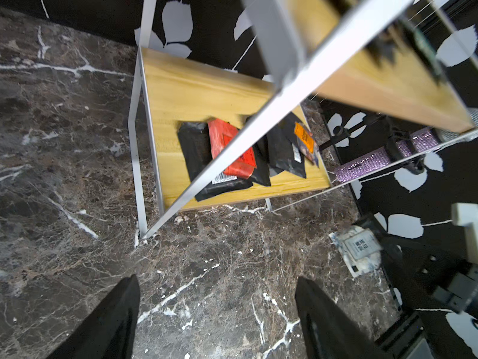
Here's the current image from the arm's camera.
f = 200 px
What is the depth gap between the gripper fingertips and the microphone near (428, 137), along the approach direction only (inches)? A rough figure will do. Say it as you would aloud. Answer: Eleven inches
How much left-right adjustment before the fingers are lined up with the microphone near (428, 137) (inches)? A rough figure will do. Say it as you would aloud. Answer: Right: fourteen inches
